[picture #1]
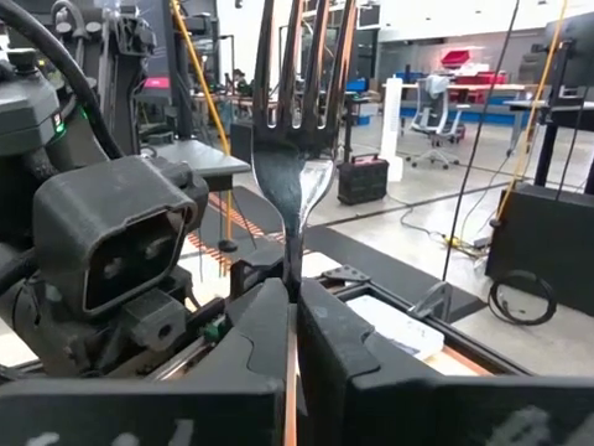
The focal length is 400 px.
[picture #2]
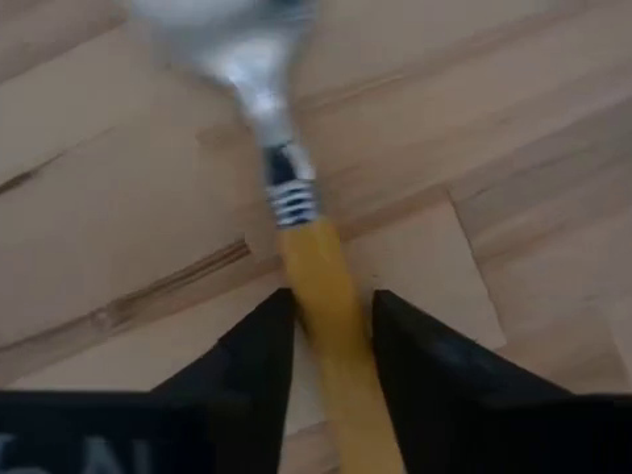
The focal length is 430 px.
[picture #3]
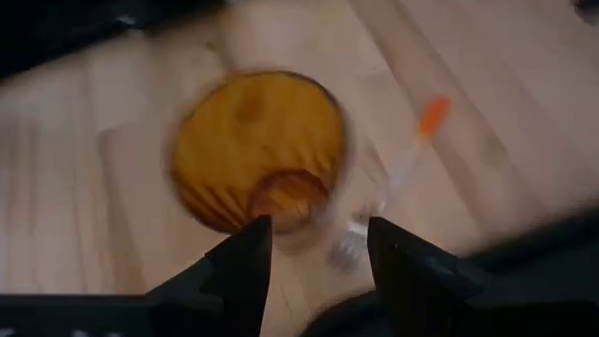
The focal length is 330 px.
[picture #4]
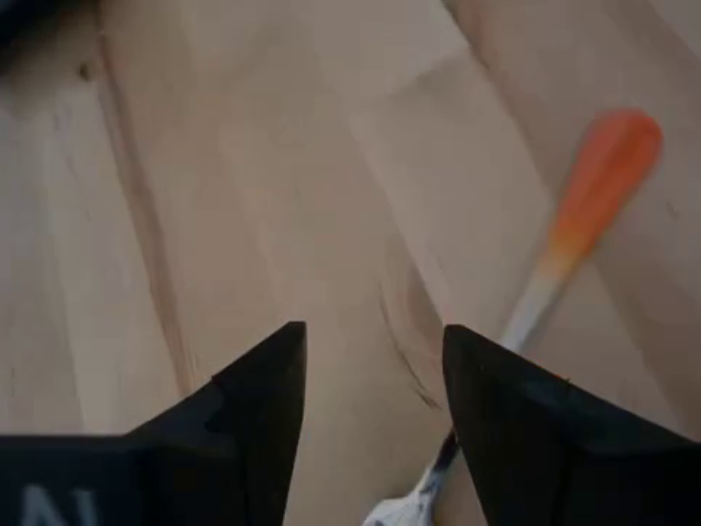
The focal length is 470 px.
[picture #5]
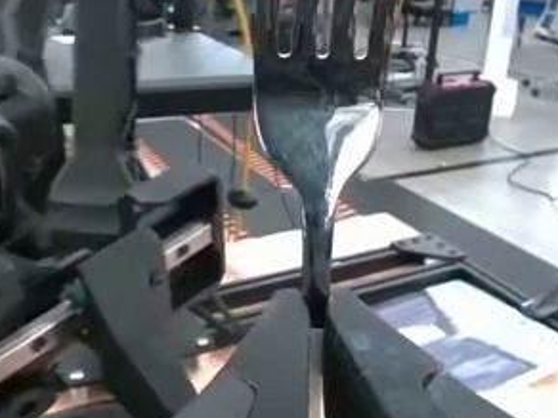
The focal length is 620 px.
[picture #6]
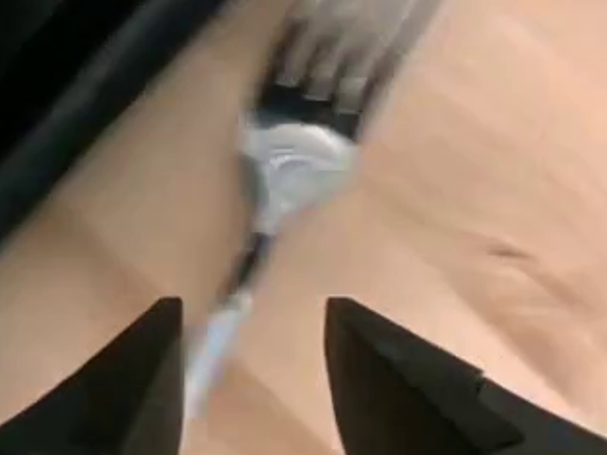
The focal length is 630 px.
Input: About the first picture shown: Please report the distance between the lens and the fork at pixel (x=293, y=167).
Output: It's about 10.1 centimetres away.
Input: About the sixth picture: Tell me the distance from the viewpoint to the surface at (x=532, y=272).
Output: That's 12.3 centimetres.
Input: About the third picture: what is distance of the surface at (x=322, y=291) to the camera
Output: 22.2 centimetres or so.
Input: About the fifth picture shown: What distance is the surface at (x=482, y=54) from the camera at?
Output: Maybe 488.8 centimetres.
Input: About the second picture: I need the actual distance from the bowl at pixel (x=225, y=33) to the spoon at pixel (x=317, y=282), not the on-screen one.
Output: Looks like 6.0 centimetres.
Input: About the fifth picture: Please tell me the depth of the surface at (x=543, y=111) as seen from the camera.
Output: Looks like 458.8 centimetres.
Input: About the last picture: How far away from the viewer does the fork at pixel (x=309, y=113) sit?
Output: It's roughly 10.9 centimetres from the lens.
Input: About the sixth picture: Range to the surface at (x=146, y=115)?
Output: Around 10.4 centimetres.
